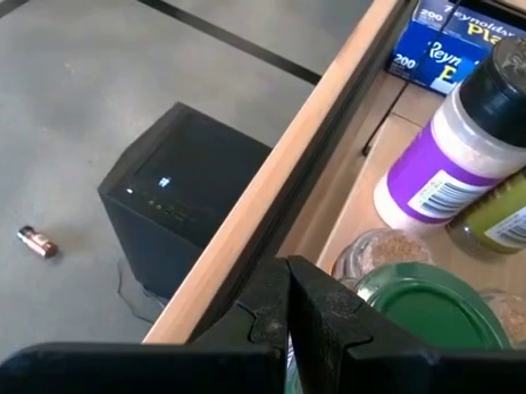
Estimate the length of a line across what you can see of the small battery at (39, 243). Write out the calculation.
True span ≈ 10.8 cm
Opposite edges: (20, 229), (54, 254)
Apparent span = √((54 − 20)² + (254 − 229)²) = 42 px
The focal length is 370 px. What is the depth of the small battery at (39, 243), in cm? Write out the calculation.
Distance = focal length × true span / apparent span = 370 × 10.8 / 42 = 95.1 cm
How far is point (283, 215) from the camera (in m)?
0.239
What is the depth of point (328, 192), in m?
0.261
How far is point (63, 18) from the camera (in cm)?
137.5
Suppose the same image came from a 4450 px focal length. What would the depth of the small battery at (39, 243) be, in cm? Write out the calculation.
Distance = focal length × true span / apparent span = 4450 × 10.8 / 42 = 1144.3 cm
